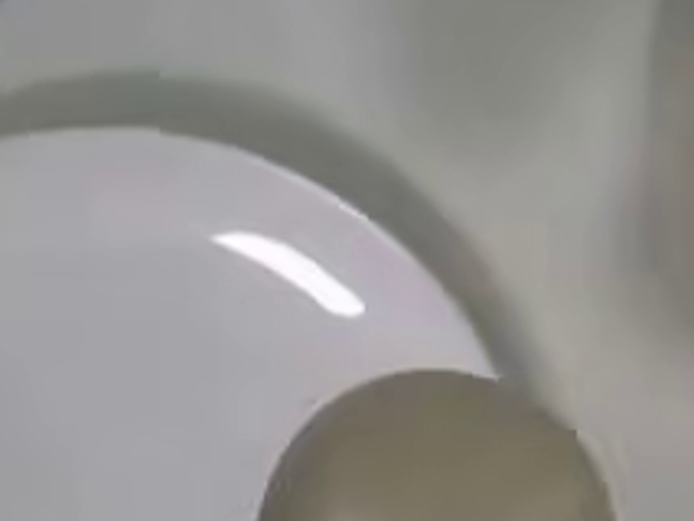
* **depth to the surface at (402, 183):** 43 cm
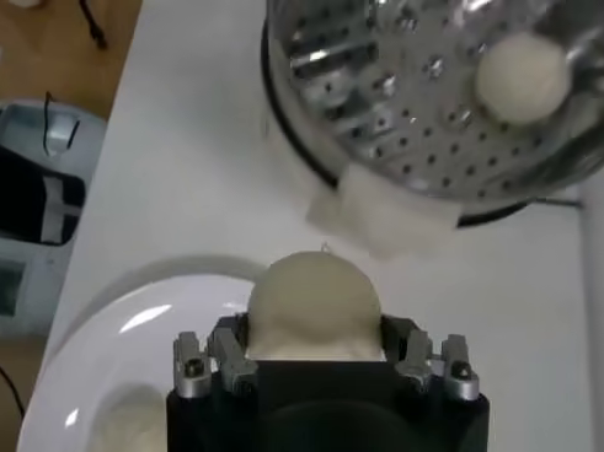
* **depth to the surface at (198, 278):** 41 cm
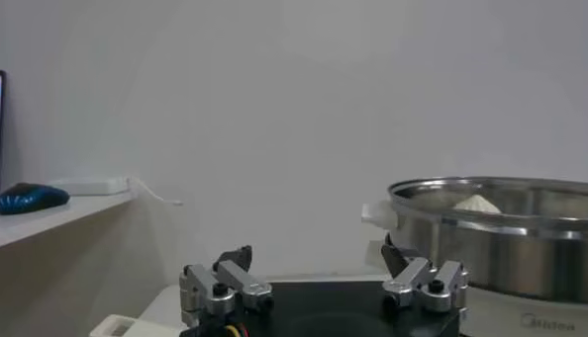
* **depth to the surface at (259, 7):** 63 cm
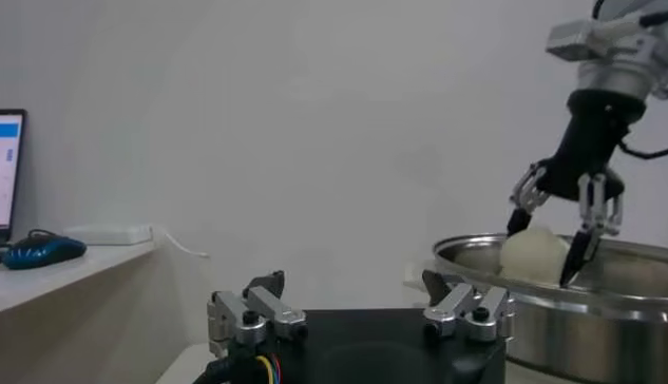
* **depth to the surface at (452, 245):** 47 cm
